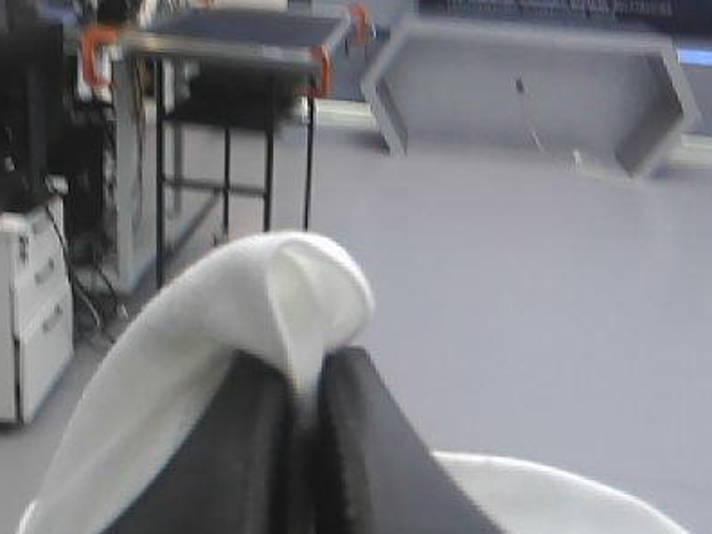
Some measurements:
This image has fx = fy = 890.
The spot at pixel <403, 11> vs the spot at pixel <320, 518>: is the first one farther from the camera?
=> yep
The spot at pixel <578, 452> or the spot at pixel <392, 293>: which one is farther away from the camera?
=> the spot at pixel <392, 293>
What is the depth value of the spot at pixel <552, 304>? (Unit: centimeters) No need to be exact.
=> about 271 cm
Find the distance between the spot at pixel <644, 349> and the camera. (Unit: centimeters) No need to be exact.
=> about 254 cm
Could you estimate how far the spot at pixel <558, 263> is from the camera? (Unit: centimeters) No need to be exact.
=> about 298 cm
